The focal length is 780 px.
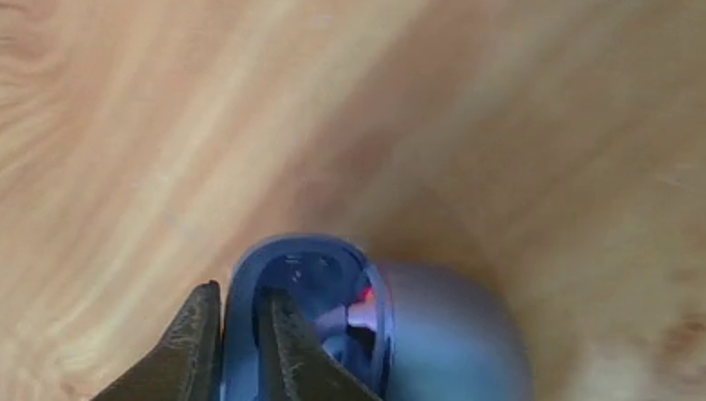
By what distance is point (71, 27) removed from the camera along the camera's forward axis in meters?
0.188

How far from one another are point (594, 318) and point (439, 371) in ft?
0.088

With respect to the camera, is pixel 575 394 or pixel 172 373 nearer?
pixel 172 373

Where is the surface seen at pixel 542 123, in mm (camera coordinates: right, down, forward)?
(29, -12, 129)

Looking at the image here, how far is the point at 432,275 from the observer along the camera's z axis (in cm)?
14.4

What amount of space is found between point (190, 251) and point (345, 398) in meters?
0.106

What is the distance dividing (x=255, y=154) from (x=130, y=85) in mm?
40

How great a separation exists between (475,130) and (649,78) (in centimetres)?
2.8

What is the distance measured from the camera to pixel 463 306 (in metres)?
0.141

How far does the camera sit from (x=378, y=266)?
0.148 meters

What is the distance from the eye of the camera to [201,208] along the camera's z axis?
18.3cm

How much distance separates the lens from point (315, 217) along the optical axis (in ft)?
0.534

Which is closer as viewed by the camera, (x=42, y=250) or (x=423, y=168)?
(x=423, y=168)

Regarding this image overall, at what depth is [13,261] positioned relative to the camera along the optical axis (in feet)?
0.804

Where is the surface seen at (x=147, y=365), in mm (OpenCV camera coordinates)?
(-27, 22, 99)

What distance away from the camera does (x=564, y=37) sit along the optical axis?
122mm

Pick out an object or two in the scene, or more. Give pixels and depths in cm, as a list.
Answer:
- open pale purple charging case (452, 360): 13.7 cm

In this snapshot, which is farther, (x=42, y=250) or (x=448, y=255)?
(x=42, y=250)
